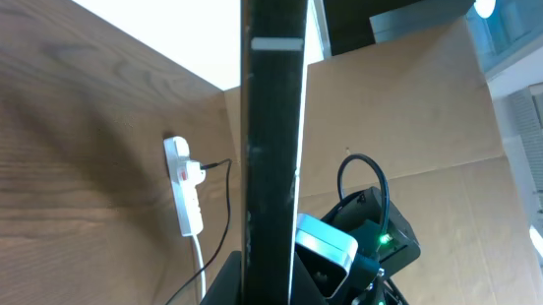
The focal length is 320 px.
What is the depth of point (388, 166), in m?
0.94
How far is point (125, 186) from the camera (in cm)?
52.0
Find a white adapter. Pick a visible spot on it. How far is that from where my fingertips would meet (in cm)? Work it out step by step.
Where the fingertips would meet: at (262, 268), depth: about 9.5 cm
White adapter: at (186, 172), depth: about 63.4 cm
Forward = object depth - fingertip depth = 63.4 - 9.5 = 53.9 cm
Right of the fingertips: about -15.6 cm
Down from the fingertips: about 0.1 cm
Distance = sqrt(forward^2 + right^2 + down^2) = sqrt(53.9^2 + (-15.6)^2 + 0.1^2) = 56.1 cm
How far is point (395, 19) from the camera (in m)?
2.49
